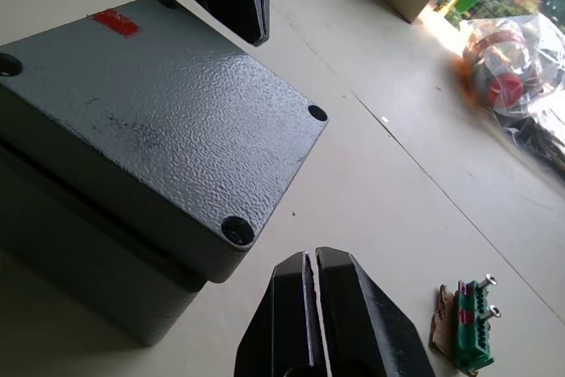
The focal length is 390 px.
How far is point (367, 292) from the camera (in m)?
0.076
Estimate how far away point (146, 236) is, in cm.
9.3
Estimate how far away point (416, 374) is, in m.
0.063
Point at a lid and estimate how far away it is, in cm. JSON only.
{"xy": [146, 121], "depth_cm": 9.2}
